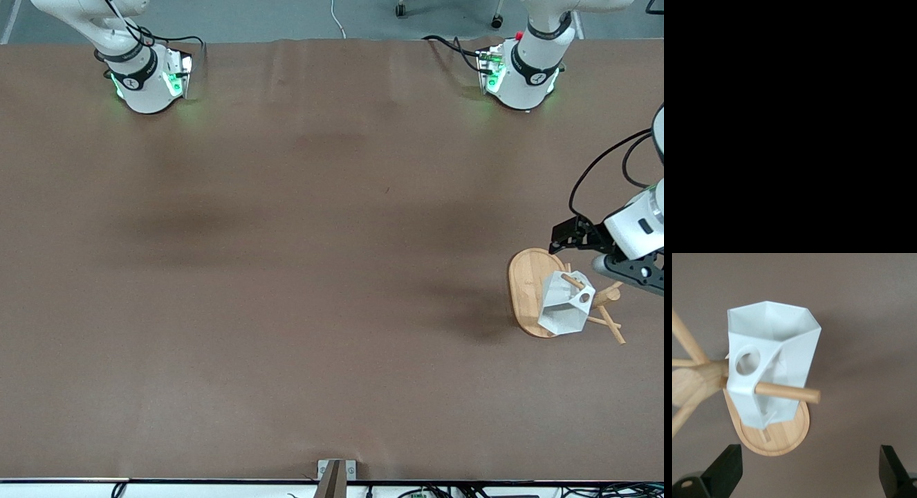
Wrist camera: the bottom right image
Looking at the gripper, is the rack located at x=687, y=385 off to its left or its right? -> left
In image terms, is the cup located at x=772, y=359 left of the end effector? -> yes
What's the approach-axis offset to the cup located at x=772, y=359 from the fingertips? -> 1.7 centimetres
